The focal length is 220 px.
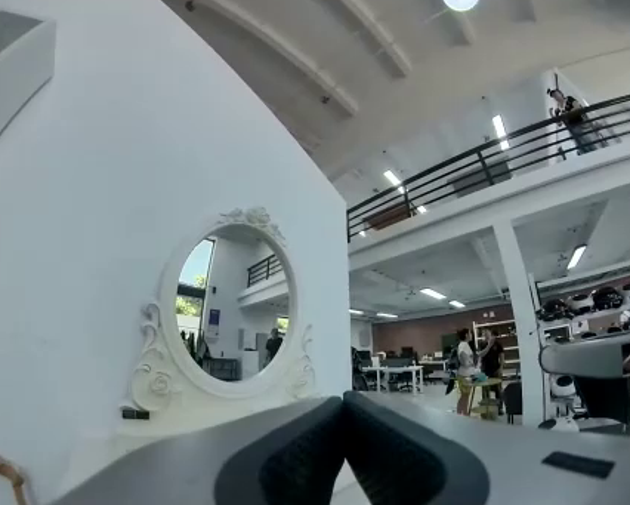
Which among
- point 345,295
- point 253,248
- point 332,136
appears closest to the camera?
point 253,248

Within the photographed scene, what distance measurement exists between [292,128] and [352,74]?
180.7 centimetres

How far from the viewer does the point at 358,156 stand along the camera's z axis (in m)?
5.047

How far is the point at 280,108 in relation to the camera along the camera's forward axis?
4645 mm

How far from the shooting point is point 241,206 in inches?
35.53

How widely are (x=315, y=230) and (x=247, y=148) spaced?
52.5cm

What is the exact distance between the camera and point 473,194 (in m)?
2.401

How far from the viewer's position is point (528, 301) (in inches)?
64.11

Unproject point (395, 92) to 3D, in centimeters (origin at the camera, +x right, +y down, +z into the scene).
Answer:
(160.1, -346.2, 412.4)

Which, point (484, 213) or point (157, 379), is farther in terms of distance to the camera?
point (484, 213)

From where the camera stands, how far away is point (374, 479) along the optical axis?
2.45 inches

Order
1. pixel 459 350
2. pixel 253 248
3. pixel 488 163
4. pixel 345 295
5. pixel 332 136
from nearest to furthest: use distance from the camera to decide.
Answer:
pixel 253 248 → pixel 345 295 → pixel 488 163 → pixel 459 350 → pixel 332 136

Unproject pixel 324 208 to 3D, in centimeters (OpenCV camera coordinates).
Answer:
(5.4, -26.4, 132.3)

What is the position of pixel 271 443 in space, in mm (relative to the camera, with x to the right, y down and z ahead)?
(-16, 63, 59)

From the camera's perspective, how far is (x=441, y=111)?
3.987 meters

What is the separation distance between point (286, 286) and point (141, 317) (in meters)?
0.558

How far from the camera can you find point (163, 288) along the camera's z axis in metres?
0.600

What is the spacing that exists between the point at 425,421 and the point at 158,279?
0.740 m

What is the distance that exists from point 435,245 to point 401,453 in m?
3.192

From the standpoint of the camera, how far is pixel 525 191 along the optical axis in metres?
1.904

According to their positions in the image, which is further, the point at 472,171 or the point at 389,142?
the point at 389,142

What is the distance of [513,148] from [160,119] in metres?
4.077

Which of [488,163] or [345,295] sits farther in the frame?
[488,163]
